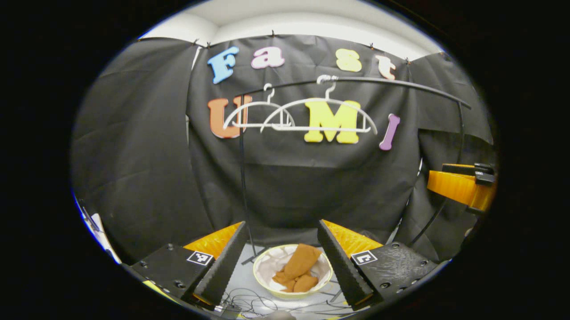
How far away does the spot at (380, 124) sit from the point where this was shot?

71.4 cm.

Need depth of the spot at (376, 91) from the camera.

64.5 cm.

Camera-wise, the spot at (174, 133) or the spot at (205, 205), which is closer?

The spot at (174, 133).

Where along the depth axis is the spot at (350, 163), counting from the camera?

80.8 cm.

Give the depth of the spot at (287, 222) relative to the camera.

100.4 cm.

Camera distance of the spot at (312, 228)?

99.8 cm.

How distant is the spot at (380, 124) from the spot at (312, 228)?

98.2 cm.

